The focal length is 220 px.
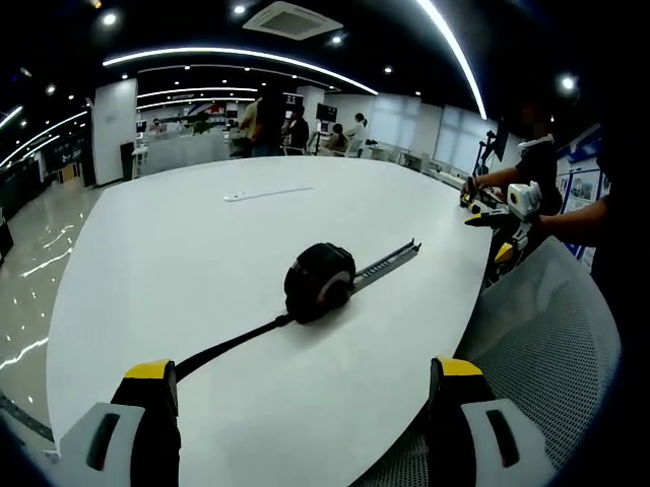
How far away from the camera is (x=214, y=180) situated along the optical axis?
27.10 inches

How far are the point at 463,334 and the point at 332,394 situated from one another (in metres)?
0.225

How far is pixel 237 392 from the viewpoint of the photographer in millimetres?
167

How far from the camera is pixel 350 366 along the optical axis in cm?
20.7

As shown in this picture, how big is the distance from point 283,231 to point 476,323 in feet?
1.337

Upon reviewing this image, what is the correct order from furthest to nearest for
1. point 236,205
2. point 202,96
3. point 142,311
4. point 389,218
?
point 202,96
point 389,218
point 236,205
point 142,311

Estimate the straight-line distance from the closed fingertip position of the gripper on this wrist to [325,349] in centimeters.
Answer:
11.6

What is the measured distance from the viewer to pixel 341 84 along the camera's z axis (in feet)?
17.272

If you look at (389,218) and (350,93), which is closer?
(389,218)

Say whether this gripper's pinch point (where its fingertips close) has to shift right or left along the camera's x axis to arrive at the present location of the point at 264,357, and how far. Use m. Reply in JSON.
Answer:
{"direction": "left", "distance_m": 0.055}

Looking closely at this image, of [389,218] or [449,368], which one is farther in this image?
[389,218]

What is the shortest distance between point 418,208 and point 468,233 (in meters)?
0.209

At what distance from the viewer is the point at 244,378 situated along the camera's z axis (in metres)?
0.181

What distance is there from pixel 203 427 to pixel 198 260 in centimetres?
25.6

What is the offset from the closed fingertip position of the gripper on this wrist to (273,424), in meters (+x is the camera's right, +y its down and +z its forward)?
(-0.039, 0.089, 0.031)

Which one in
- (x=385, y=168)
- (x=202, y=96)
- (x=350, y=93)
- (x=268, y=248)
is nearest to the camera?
(x=268, y=248)

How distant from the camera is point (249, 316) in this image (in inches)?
9.69

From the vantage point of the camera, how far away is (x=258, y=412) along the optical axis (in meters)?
0.154

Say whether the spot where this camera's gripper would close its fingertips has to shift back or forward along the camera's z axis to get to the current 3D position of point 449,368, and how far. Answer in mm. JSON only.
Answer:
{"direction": "back", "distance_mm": 37}

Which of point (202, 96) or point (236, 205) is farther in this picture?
point (202, 96)

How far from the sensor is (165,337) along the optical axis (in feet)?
0.640

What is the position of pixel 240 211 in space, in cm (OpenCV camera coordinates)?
(-17.3, -10.9, 48.2)

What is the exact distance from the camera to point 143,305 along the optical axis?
0.724ft

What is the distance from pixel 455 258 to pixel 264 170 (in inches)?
30.43

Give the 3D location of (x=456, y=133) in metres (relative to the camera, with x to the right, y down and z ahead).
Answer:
(3.830, -3.336, 4.105)

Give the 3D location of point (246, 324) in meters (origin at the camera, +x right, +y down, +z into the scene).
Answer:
(-0.079, 0.078, 0.236)

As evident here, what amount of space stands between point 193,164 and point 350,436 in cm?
122.7
